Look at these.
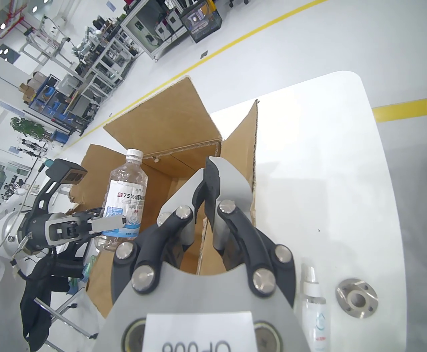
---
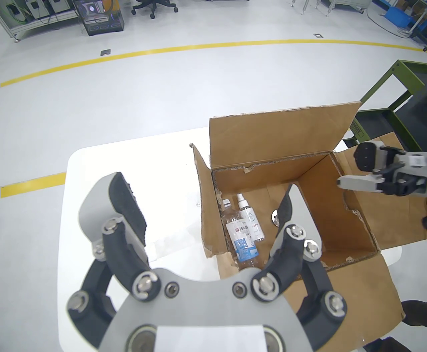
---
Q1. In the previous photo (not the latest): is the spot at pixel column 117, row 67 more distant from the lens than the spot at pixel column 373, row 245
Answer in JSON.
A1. {"estimate": true}

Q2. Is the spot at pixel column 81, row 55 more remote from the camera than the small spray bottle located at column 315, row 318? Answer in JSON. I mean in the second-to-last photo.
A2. {"estimate": true}

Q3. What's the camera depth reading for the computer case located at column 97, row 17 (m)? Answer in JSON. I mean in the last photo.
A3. {"estimate_m": 1.81}

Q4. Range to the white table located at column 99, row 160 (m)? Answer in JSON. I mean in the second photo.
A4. {"estimate_m": 0.52}

